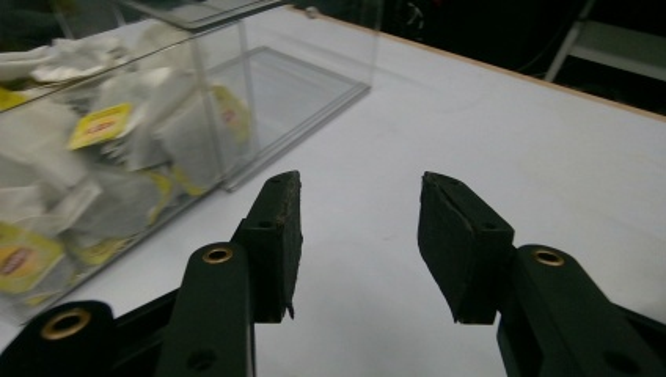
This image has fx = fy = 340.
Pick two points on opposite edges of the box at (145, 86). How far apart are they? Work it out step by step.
Real size ≈ 12.7 cm
Endpoints: (109, 29), (210, 190)
Size in pixels = √((210 - 109)² + (190 - 29)²) = 190 px
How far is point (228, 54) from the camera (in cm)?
18.1
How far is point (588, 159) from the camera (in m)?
0.282
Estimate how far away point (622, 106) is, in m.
0.358
